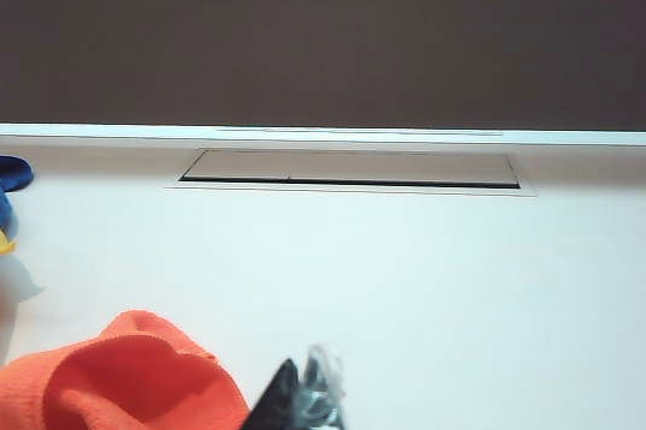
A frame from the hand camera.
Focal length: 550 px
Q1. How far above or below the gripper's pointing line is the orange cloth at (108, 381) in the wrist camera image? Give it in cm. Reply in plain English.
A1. In the tool frame, the orange cloth's up/down displacement from the approach line is 15.1 cm down.

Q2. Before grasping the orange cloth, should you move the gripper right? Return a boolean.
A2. False

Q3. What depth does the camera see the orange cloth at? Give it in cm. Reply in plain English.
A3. The distance from the camera to the orange cloth is 26.7 cm.

